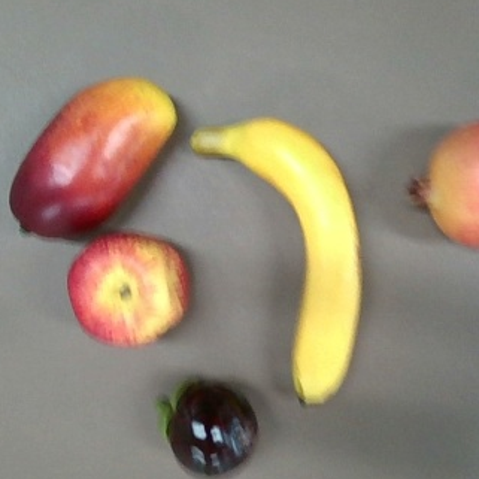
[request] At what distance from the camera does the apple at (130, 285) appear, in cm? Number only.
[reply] 33.9
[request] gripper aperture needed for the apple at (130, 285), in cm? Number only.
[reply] 7.2
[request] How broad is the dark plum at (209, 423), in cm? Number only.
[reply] 5.7
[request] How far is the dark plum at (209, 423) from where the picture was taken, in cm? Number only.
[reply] 36.1
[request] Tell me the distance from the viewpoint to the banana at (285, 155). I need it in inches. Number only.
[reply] 13.8
